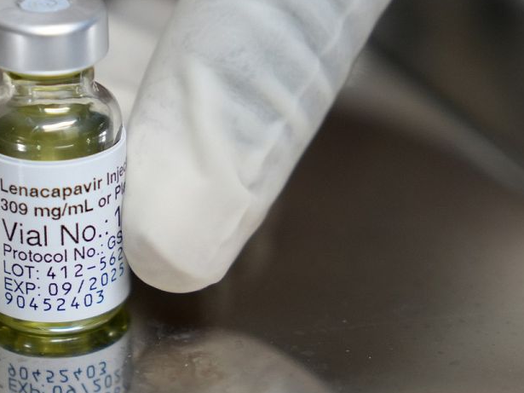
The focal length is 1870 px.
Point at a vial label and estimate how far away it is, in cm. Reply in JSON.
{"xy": [54, 234], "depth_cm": 21.0}
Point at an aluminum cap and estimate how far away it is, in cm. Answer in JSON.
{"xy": [45, 31], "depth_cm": 19.9}
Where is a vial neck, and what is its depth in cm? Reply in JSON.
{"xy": [49, 82], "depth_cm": 20.8}
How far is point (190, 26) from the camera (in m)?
0.217
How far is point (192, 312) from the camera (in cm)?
23.1
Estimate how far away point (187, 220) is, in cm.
21.1
